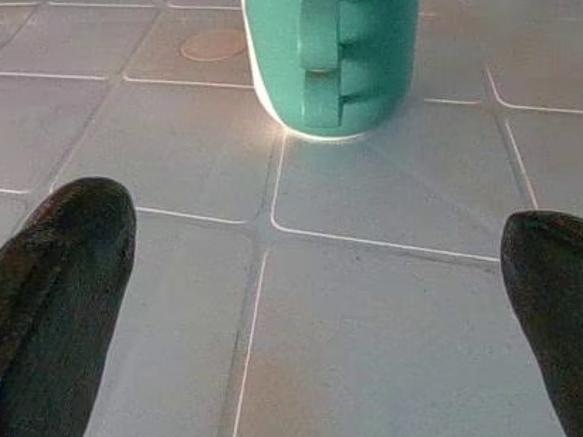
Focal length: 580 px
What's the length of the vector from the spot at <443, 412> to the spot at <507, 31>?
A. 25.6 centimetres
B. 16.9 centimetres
A. 25.6 centimetres
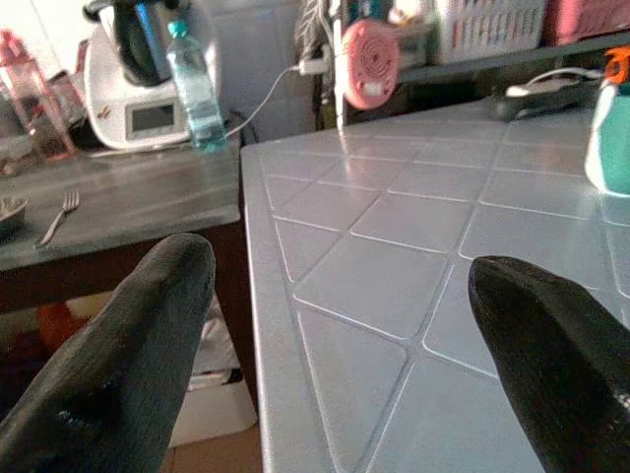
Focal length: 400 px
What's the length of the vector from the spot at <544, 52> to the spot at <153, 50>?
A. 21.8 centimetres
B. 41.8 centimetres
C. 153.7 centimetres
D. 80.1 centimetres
D. 80.1 centimetres
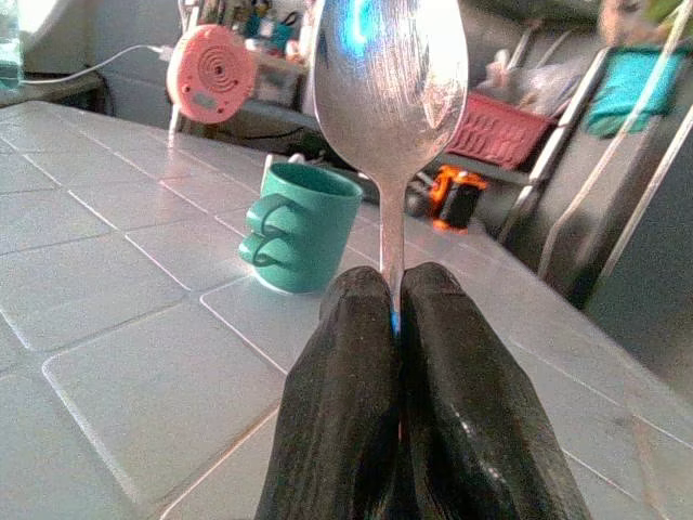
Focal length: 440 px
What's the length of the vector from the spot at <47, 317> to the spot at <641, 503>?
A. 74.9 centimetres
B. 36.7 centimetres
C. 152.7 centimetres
B. 36.7 centimetres
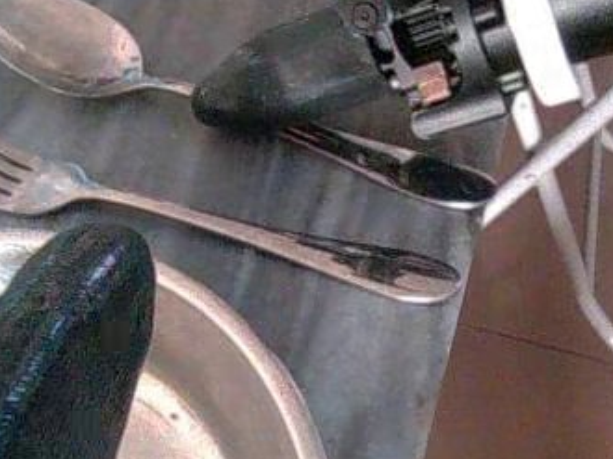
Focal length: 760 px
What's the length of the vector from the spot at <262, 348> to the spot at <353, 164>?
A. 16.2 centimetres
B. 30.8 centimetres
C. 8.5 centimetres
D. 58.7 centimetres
C. 8.5 centimetres
